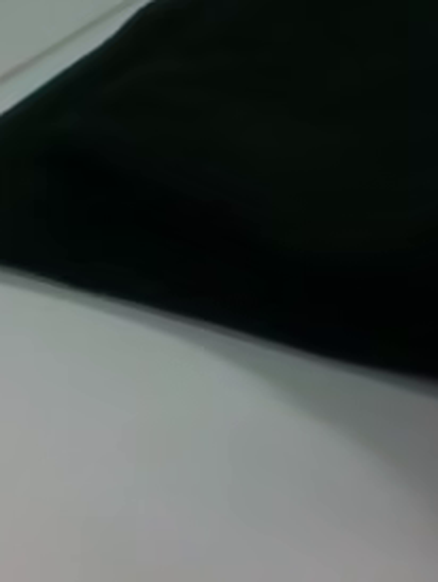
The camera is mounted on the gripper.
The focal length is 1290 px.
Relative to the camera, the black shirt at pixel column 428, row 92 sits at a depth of 285 millimeters.
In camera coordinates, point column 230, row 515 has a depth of 208 millimeters.
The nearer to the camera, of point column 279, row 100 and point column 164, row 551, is point column 164, row 551.
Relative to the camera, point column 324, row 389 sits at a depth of 228 millimeters.
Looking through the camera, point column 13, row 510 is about 220 millimeters away.
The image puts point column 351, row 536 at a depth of 198 millimeters.
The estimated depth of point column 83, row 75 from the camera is 343 millimeters.
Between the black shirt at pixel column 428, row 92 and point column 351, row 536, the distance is 122 millimeters.
